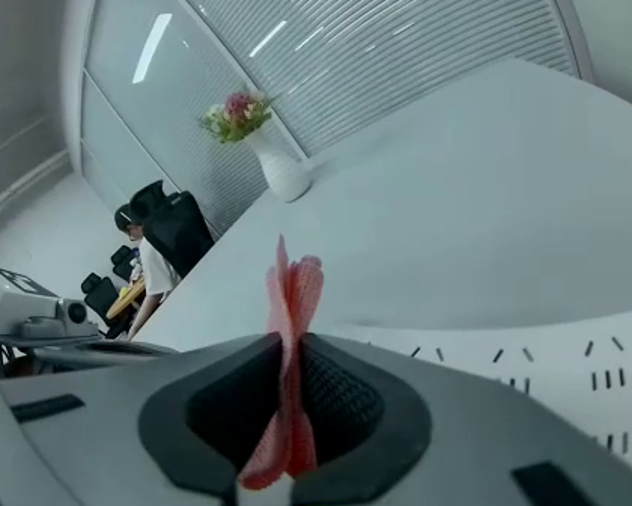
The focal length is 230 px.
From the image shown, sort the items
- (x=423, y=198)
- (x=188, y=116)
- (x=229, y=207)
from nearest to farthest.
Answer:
1. (x=423, y=198)
2. (x=188, y=116)
3. (x=229, y=207)

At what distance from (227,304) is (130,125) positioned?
1.932m

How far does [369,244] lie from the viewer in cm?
27.1

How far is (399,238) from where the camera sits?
9.68 inches

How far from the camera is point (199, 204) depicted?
1609 millimetres

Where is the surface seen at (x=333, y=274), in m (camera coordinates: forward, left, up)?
(0.270, -0.020, -0.026)

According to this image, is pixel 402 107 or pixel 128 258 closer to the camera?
pixel 402 107

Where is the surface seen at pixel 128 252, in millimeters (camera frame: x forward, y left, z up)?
(3017, 3035, -65)

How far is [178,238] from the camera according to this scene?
1.140 metres

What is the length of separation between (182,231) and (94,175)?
276.2 cm

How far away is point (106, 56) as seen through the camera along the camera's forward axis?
2.802 feet

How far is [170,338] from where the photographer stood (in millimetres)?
403

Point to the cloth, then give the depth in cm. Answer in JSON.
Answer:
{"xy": [292, 356], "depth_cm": 10.5}

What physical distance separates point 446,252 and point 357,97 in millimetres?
793

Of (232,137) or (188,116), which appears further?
(188,116)

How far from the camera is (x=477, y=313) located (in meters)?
0.142

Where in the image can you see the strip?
[593,380]

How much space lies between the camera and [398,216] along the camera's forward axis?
276 millimetres

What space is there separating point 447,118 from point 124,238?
4.341m
